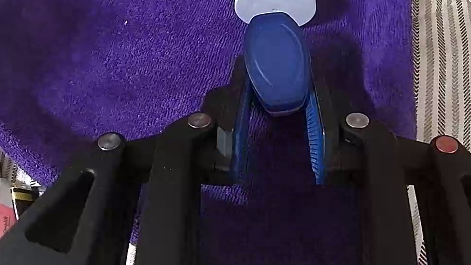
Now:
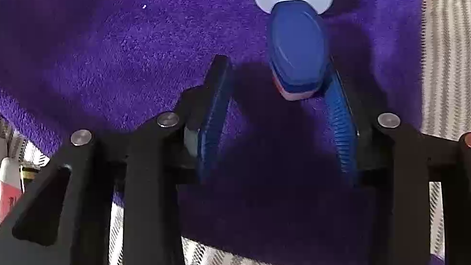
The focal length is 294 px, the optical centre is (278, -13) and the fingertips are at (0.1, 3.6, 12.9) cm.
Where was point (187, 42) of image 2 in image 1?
[169, 58]
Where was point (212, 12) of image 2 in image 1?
[194, 26]
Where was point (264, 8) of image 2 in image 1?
[245, 20]
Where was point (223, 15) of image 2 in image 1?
[205, 28]
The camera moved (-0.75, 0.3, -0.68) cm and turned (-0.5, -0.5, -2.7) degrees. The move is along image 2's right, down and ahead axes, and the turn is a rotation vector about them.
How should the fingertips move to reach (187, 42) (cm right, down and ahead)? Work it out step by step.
Match in image 1: (169, 58)
Lens distortion: too large to triangulate
Estimated depth ≈ 13.9 cm
Right of the camera ≈ -4.5 cm
Down from the camera ≈ 2.7 cm
From the fingertips = (right, down, depth) − fingertips = (-4.5, 2.7, 13.9) − (0.1, 3.6, 12.9) = (-4.6, -0.9, 1.0) cm
Is that point where the fingertips would close? maybe
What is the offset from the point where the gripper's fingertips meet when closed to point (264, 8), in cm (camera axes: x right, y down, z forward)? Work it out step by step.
Match in image 1: (245, 20)
Lens distortion: small
Corrected for the turn = (245, 20) rotated by (0.5, 0.5, 2.7) degrees = (246, 16)
Parallax in x = 246 − 264 = -18 px
Pixels from centre = 246 − 278 = -32 px
Depth = (focal length × move right − pixels from centre × move ahead) ÷ parallax = (294 × (-0.75) − (-32) × (-0.68)) ÷ (-18) = (-220.5 − 21.76) ÷ (-18) = -242.26 ÷ (-18) = 13.5 cm
Right of the camera = (x − centre x) × depth ÷ focal length = (264 − 278) × 13.5 ÷ 294 = -0.6 cm
Down from the camera = (y − centre y) × depth ÷ focal length = (8 − (-13)) × 13.5 ÷ 294 = 1.0 cm
From the fingertips = (right, down, depth) − fingertips = (-0.6, 1.0, 13.5) − (0.1, 3.6, 12.9) = (-0.7, -2.6, 0.6) cm
Is that point where the fingertips would close? no
